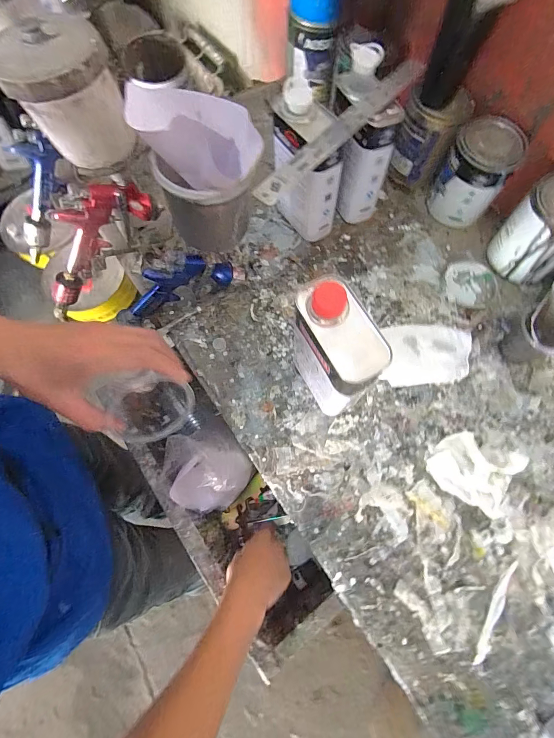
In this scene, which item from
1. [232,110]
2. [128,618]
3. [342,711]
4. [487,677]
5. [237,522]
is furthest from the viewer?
[342,711]

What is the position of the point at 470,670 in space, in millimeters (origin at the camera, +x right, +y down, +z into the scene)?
(233, 358, 391)

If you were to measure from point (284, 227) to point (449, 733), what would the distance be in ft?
2.40

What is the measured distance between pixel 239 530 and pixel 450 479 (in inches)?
15.55

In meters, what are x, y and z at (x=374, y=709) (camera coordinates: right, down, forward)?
(0.289, 0.977, 0.970)

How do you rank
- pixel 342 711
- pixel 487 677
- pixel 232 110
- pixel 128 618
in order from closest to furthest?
pixel 232 110, pixel 487 677, pixel 128 618, pixel 342 711

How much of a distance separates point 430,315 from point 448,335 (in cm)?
5.2

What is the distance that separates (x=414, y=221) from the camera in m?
0.59

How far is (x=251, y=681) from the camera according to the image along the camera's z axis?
1068 mm

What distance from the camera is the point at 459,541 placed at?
423 millimetres

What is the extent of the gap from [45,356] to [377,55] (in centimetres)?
52.5

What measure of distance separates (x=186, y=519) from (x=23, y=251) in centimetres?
112.3

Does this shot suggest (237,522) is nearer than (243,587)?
No

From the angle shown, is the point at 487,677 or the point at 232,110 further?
the point at 487,677

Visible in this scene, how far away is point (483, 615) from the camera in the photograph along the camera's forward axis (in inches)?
15.95

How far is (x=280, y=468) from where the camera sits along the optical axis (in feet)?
1.53

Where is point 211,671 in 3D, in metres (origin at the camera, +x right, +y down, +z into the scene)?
(-0.062, 0.297, 0.343)

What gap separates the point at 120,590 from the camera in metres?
0.51

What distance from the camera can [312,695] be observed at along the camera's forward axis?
103.7 cm

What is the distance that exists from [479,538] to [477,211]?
1.718 feet

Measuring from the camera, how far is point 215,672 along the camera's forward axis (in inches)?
13.46

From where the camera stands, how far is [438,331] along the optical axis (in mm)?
492

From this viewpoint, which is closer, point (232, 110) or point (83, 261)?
point (232, 110)
